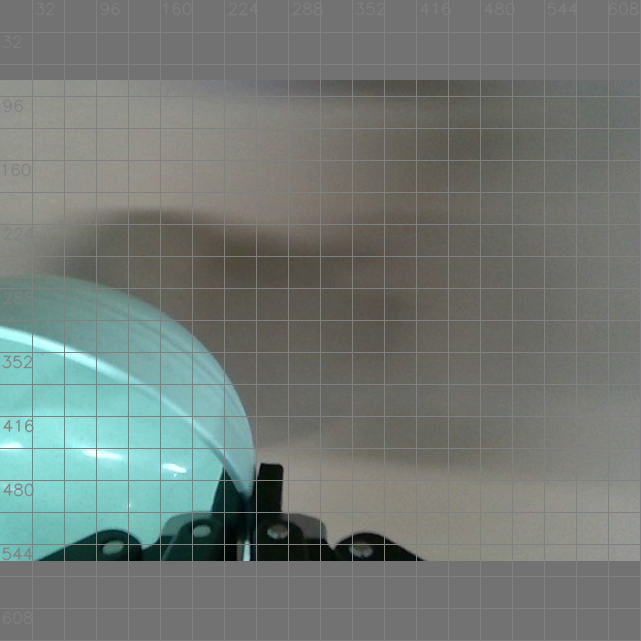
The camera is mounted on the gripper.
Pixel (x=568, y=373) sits 21.5 centimetres from the camera.
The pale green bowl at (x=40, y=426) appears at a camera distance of 18.3 centimetres.
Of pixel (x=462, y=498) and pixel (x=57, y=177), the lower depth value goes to pixel (x=57, y=177).
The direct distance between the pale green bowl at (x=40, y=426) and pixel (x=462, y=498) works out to 20.5 centimetres.
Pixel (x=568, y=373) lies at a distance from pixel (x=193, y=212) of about 16.7 centimetres.
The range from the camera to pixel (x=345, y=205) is 18.4 centimetres.
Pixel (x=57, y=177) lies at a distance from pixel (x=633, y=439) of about 26.9 centimetres.
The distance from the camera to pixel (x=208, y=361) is 14.4 centimetres.
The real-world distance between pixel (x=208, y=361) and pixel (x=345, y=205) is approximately 7.9 centimetres.
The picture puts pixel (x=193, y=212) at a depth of 19.2 centimetres.
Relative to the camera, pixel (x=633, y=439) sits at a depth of 23.1 centimetres.
